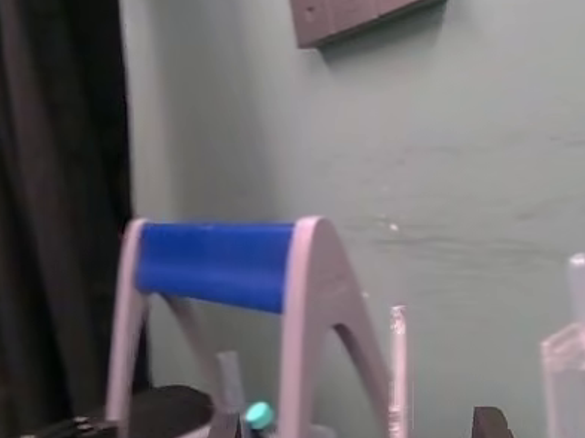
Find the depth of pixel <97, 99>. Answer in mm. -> 1250 mm.
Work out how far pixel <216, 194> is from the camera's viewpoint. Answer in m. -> 1.258 m.
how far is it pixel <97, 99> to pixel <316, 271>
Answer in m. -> 0.974 m.
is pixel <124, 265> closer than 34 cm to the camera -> No.
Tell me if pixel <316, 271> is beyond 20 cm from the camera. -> Yes.
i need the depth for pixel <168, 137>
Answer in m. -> 1.374 m.
